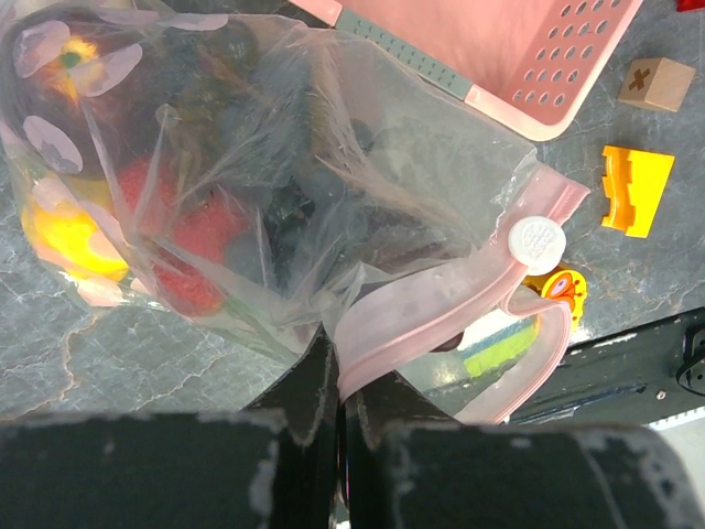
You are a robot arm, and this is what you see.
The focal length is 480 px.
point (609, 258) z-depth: 16 inches
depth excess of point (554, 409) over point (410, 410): 15 inches
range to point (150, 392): 15 inches
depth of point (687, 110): 15 inches
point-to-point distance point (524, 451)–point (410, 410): 2 inches
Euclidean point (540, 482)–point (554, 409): 19 inches
